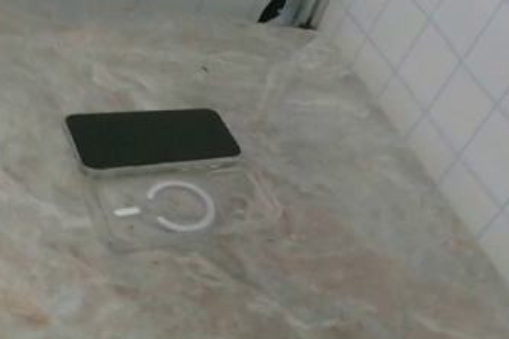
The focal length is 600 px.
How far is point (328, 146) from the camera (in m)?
0.63
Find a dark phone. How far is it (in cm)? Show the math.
Pixel: (112, 141)
Edges: (73, 143), (230, 134)
Span in pixels = sqrt((230 - 73)^2 + (143 - 134)^2) = 157 px
Physical span ≈ 14.1 cm
Depth = focal length * physical span / span in pixels = 600 * 14.1 / 157 = 53.9 cm
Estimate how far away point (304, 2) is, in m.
0.84
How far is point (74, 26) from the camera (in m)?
0.61
